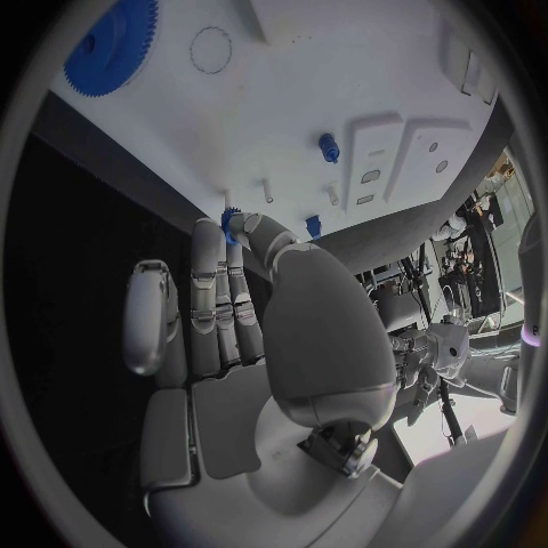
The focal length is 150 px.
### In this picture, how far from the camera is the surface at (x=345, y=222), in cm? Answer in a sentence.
The camera is 22.0 cm from the surface at (x=345, y=222).

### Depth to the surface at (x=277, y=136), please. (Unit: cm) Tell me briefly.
9.8 cm or so.

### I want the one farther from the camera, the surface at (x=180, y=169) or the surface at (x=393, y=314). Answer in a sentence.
The surface at (x=393, y=314) is the more distant one.

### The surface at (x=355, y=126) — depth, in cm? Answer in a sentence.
The depth is 8.9 cm.

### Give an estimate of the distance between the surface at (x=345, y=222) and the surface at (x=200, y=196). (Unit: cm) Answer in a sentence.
That's roughly 20.5 cm.

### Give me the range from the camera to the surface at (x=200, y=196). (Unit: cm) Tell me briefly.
Roughly 13.2 cm.

